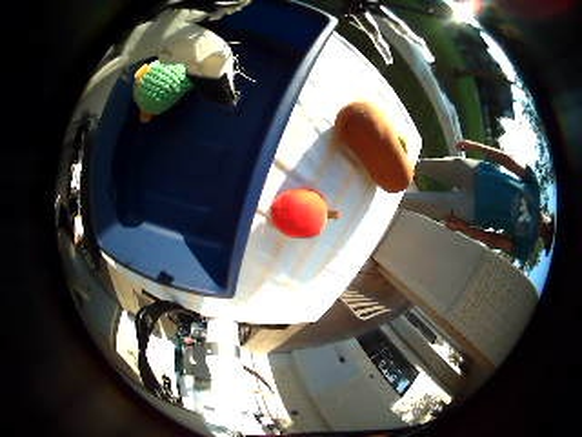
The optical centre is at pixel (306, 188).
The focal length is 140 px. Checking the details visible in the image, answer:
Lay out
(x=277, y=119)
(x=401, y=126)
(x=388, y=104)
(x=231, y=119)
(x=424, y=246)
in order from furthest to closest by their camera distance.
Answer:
(x=424, y=246) → (x=401, y=126) → (x=388, y=104) → (x=231, y=119) → (x=277, y=119)

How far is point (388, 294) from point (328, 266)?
3.318 meters

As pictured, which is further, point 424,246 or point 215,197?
point 424,246

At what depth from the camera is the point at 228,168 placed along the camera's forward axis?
17.7 cm

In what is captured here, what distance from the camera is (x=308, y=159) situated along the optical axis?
0.727ft

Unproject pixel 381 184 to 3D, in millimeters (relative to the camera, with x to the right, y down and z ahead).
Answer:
(154, -31, 247)

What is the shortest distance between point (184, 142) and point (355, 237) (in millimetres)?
383

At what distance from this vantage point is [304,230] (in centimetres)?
17.8

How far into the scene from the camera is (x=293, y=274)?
0.917 ft

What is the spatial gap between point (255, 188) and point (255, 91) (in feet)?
0.507

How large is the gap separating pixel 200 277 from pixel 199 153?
0.544ft

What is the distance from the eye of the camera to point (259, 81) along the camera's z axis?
6.00 inches

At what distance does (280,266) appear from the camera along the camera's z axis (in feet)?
0.857

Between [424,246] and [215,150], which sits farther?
[424,246]

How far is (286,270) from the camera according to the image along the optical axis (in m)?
0.269

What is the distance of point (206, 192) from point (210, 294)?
0.453 ft

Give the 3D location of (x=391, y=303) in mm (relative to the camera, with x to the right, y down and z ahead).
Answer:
(2380, 2735, 2661)

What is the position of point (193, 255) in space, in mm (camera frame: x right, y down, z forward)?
(-159, 80, 157)

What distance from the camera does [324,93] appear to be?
0.646 feet

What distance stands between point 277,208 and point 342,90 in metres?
0.243

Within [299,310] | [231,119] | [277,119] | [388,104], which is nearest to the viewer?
[277,119]

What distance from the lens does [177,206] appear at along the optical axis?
162 millimetres

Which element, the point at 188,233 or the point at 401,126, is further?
the point at 401,126
